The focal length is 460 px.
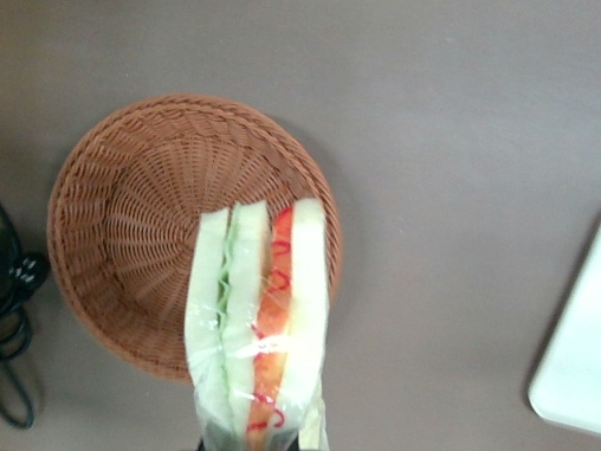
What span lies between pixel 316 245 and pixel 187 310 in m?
0.048

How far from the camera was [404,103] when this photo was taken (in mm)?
464

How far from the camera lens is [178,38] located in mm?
467

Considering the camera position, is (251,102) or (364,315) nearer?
(251,102)

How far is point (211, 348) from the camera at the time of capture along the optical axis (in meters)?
0.139

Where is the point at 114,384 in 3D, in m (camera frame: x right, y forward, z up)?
(-0.224, 0.547, -0.191)

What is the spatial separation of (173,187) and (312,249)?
351 mm

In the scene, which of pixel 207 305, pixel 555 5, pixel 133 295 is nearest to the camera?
pixel 207 305

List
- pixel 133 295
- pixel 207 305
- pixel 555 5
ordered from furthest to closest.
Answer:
1. pixel 133 295
2. pixel 555 5
3. pixel 207 305

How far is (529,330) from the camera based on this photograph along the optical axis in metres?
0.501

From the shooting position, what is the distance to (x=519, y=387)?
1.689ft

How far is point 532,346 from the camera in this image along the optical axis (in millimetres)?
504

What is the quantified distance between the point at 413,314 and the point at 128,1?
43.6 centimetres

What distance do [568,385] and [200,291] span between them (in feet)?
1.702

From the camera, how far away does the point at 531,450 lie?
52.9cm

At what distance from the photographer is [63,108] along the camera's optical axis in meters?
0.487

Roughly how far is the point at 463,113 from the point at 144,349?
411mm

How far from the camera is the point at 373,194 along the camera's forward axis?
48.3cm

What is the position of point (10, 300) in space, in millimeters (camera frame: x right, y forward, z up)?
(-320, 510, -83)

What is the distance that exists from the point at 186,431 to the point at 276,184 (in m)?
0.327

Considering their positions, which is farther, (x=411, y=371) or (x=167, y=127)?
(x=411, y=371)

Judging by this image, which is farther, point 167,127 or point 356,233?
point 356,233

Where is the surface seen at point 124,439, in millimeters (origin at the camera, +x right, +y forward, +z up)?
(-218, 562, -266)
